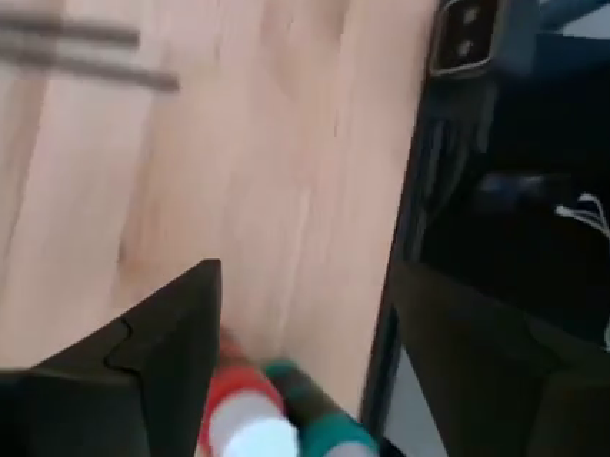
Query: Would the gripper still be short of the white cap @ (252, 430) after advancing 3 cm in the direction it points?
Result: No
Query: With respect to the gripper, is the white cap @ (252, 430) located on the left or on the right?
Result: left
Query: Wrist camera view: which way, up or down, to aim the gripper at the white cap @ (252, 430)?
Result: down
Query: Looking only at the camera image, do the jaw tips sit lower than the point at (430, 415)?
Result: No
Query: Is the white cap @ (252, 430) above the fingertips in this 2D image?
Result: No
